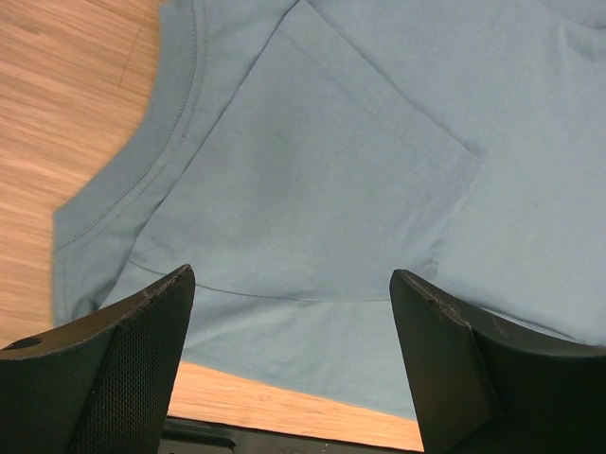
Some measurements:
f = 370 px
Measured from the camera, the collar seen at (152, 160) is 244 mm away.
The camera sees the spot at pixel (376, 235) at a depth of 294 mm.
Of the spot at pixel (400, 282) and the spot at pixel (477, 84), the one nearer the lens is the spot at pixel (400, 282).
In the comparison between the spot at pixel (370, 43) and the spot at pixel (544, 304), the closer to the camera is the spot at pixel (370, 43).
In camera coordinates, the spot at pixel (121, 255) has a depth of 256 mm.
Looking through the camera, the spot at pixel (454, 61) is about 270 mm away.
